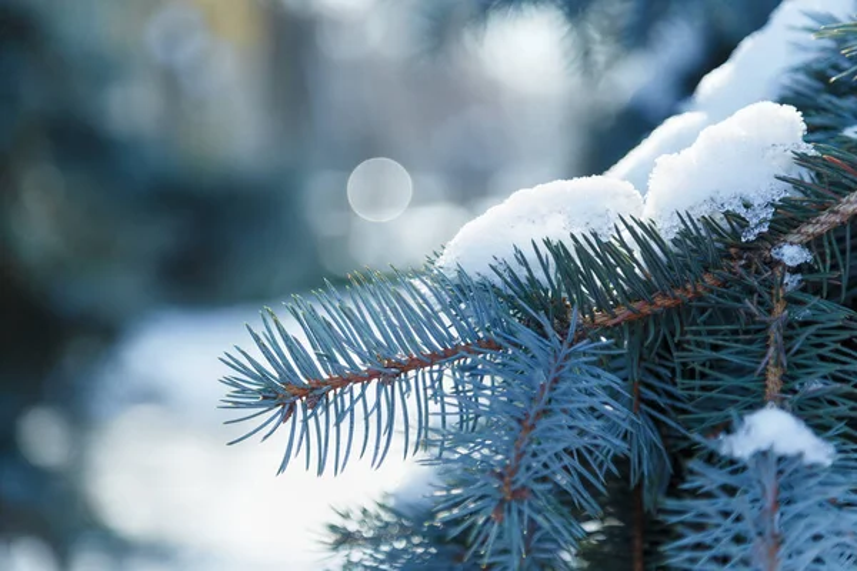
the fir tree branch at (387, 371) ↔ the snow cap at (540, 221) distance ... 7.4 cm
